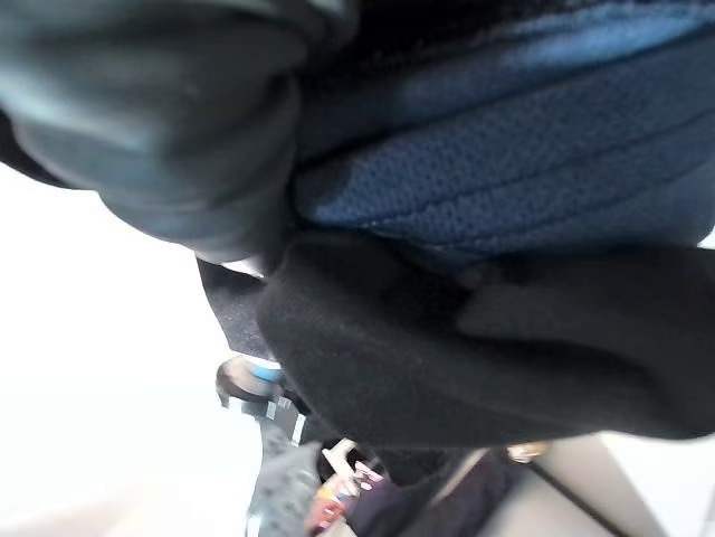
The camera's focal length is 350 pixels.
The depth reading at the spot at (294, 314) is 7 centimeters.
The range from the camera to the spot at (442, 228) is 7 centimeters.
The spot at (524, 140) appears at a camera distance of 6 centimeters.
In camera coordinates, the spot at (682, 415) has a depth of 6 centimeters.
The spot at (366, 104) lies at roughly 6 centimeters from the camera.
